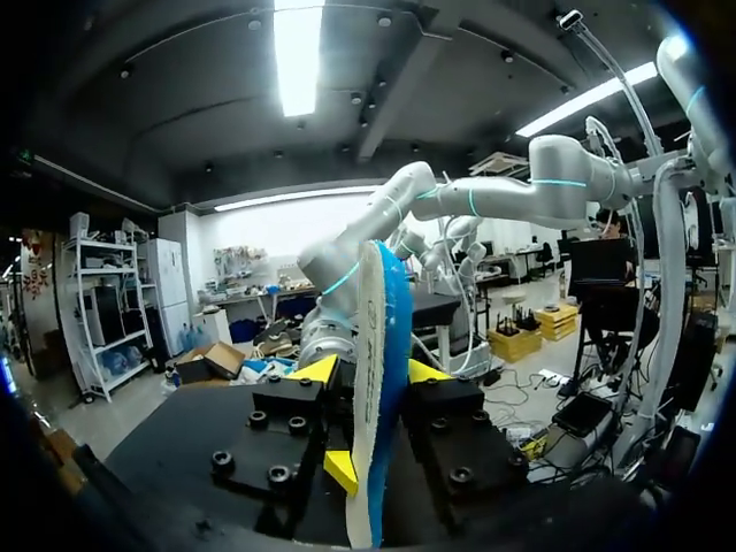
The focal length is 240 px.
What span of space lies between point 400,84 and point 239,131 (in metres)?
2.537

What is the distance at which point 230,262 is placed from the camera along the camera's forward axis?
4.325m

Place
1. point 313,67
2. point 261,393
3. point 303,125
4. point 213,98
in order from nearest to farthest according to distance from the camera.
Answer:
1. point 261,393
2. point 313,67
3. point 213,98
4. point 303,125

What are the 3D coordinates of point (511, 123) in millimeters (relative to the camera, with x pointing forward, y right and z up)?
(3476, 2705, 2821)

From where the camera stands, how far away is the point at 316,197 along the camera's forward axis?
15.562 ft

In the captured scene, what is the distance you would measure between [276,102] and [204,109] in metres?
1.051

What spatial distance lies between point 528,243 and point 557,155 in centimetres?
622.0

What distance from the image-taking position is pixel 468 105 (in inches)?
120.92

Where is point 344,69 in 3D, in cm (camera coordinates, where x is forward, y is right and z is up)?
(217.3, -31.3, 240.8)

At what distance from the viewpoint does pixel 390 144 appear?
446.9 centimetres

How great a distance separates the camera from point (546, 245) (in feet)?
16.633

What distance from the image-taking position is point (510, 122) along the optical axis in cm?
343.3

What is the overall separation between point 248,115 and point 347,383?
148.67 inches

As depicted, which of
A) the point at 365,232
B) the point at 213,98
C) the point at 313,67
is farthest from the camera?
the point at 213,98

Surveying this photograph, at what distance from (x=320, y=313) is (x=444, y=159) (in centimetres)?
523.8

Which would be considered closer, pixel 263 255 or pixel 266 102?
pixel 266 102

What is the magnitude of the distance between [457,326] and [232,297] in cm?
389.8

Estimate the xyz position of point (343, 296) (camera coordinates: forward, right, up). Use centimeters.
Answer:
(42.0, -4.7, -4.5)

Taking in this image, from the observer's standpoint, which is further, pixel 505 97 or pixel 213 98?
pixel 505 97

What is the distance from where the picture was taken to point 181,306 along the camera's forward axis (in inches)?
129.45

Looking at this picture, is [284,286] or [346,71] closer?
[346,71]

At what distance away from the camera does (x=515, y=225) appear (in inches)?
206.79

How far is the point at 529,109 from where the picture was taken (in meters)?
2.899
